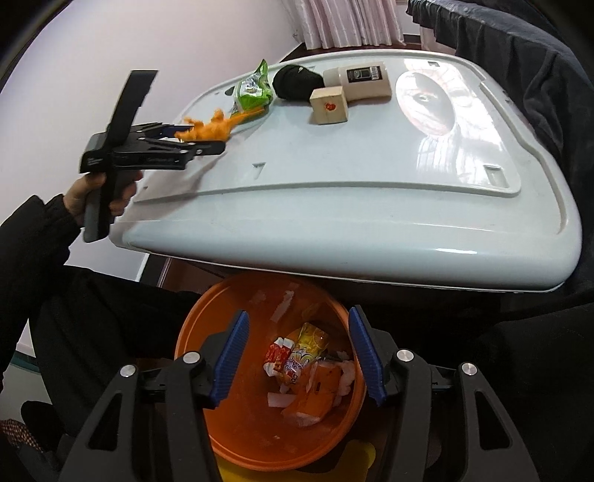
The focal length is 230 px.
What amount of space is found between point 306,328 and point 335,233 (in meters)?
0.324

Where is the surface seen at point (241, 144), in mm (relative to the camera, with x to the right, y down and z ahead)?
(-70, -137, 245)

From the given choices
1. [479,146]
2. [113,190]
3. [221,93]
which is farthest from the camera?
[221,93]

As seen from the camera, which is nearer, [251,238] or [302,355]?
[251,238]

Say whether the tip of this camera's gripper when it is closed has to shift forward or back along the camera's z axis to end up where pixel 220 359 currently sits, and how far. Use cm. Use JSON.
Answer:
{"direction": "back", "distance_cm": 5.1}

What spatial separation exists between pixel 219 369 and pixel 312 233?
0.344ft

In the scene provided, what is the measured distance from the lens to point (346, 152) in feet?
0.600

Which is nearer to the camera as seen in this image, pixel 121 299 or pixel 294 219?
pixel 294 219

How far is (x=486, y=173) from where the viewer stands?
130mm

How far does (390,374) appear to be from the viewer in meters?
0.070

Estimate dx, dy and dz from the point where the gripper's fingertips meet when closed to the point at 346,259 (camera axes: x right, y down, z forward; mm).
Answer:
(29, -35, 12)

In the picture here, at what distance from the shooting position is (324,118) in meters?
0.210

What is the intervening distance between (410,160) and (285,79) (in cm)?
19.9

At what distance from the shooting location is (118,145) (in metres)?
0.147

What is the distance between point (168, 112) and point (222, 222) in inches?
29.83

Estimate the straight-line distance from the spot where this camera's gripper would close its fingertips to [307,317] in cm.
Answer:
31.1

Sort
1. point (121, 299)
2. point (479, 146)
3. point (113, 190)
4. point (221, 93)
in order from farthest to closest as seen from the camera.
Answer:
point (221, 93) → point (121, 299) → point (113, 190) → point (479, 146)

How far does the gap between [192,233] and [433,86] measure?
0.346 metres

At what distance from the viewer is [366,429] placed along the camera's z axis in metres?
0.348

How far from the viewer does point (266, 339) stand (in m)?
0.425

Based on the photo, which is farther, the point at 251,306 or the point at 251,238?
the point at 251,306

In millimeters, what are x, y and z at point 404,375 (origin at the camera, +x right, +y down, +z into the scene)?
(37, 42, 66)

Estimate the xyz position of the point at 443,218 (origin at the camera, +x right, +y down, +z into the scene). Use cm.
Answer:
(9.8, -2.6, 13.1)

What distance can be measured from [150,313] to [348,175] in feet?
1.087

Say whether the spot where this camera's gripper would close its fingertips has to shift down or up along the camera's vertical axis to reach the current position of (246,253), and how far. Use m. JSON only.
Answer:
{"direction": "up", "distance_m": 0.040}

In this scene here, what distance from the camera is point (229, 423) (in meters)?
0.244

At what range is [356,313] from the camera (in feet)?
0.356
